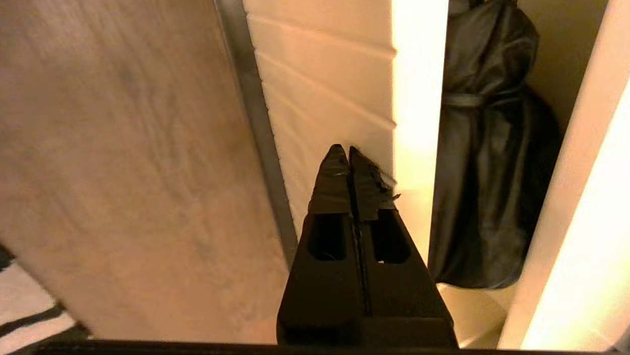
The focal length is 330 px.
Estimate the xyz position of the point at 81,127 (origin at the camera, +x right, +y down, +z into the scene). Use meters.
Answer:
(-0.307, -0.066, 0.425)

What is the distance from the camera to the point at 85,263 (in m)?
0.506

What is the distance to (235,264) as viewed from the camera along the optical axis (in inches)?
25.14

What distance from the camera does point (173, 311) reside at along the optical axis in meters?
0.619

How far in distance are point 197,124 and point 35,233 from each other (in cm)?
27.1

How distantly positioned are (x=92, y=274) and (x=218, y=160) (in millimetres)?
270

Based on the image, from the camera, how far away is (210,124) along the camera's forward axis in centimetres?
50.1

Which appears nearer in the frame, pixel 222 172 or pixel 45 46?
pixel 45 46

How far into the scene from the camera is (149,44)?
42.0 centimetres

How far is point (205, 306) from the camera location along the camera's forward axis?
25.53 inches

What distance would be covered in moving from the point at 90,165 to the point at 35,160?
0.059 m

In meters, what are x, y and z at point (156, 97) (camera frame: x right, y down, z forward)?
(-0.220, -0.110, 0.451)

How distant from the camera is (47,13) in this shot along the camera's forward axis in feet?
1.194

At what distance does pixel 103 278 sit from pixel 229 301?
0.238 metres

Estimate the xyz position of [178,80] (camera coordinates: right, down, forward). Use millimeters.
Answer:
(-191, -135, 454)

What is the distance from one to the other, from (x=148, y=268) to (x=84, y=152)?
0.225m

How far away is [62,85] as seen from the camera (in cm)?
39.8

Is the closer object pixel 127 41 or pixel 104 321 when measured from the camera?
pixel 127 41

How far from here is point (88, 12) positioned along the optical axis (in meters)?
0.379

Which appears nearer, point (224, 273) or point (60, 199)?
point (60, 199)

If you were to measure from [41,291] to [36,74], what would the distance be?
1.076ft
